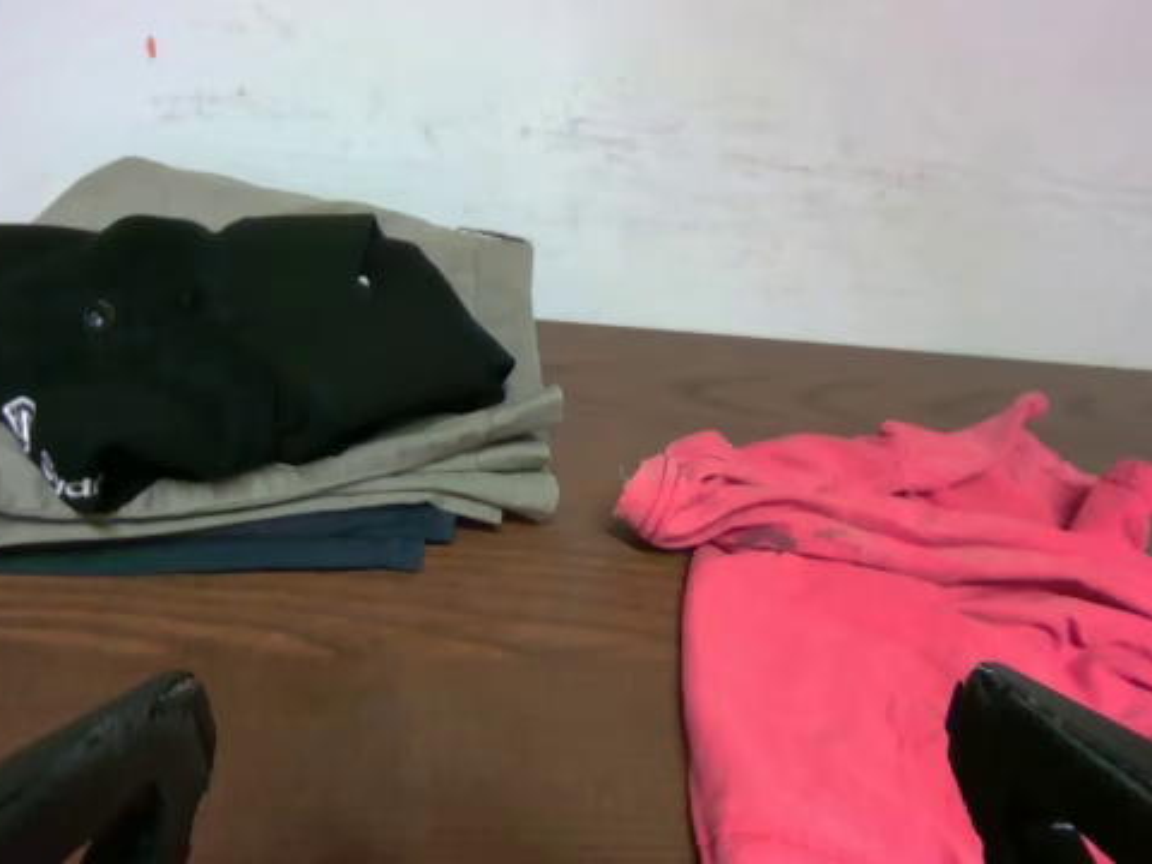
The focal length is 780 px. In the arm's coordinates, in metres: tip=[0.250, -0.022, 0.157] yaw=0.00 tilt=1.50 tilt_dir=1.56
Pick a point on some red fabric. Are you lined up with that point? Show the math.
Red fabric: pixel (918, 553)
Going straight down, the gripper lands: below the picture
Gap right in the picture ≈ 0.198 m
Gap up in the picture ≈ 0.248 m
Picture right, in the arm's axes = (cos(yaw), sin(yaw)) = (cos(0.00), sin(0.00)) = (1.000, 0.000)
Picture up, in the arm's axes = (-sin(yaw), cos(yaw)) = (0.000, 1.000)
Move = gap right * picture right + gap up * picture up = 0.198 * (1.000, 0.000) + 0.248 * (0.000, 1.000) = (0.198, 0.248) m
New position = tip + move = (0.250, -0.022) + (0.198, 0.248) = (0.448, 0.226) m
Length of the move = sqrt(0.198^2 + 0.248^2) = 0.317 m
Lined up (within 0.02 m)? 0.317 >= 0.02, so no
